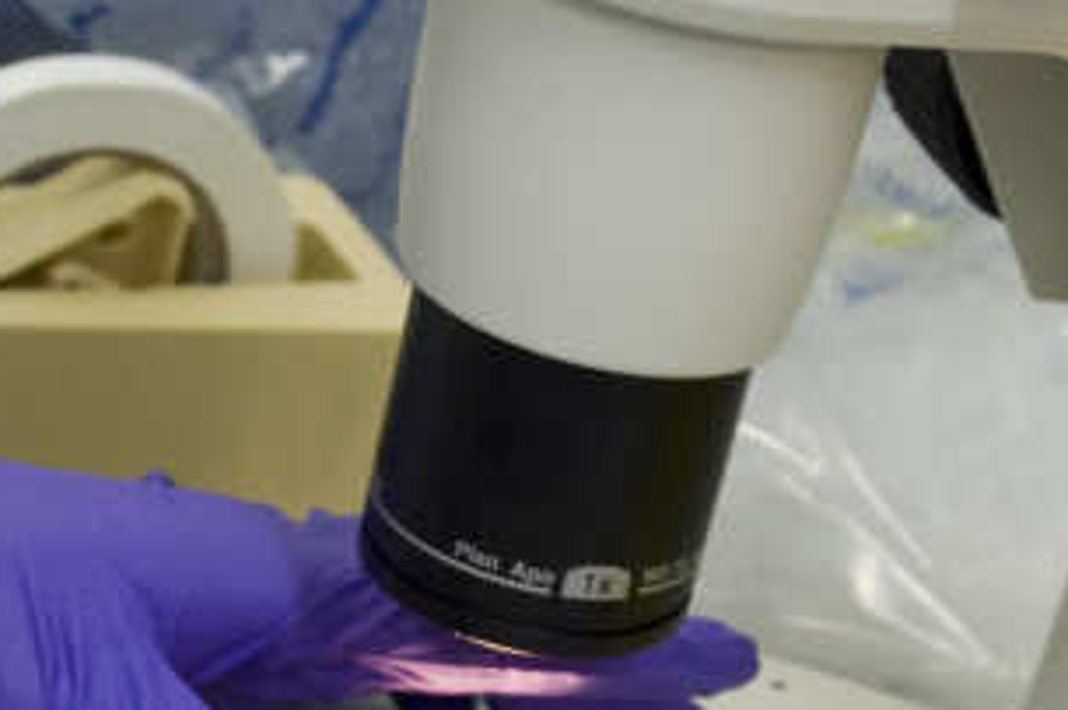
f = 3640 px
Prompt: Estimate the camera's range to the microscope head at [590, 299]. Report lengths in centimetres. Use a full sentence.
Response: The distance from the camera to the microscope head at [590, 299] is 65 cm.

